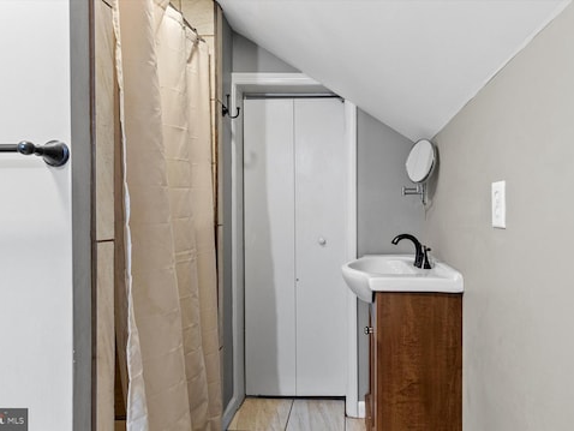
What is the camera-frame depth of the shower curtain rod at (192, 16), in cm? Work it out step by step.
Edge pixels: (208, 0), (208, 42)
Actual span across the line of sight ≈ 20.0 cm
Span in the image = 42 - 0 = 42 px
Focal length ≈ 460 px
Depth = focal length · actual span / span in the image = 460 · 20.0 / 42 = 219.0 cm
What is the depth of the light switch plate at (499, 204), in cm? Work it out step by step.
Edge pixels: (498, 180), (499, 228)
Actual span across the line of sight ≈ 12.1 cm
Span in the image = √((499 - 498)² + (228 - 180)²) = 48 px
Depth = focal length · actual span / span in the image = 460 · 12.1 / 48 = 116.0 cm
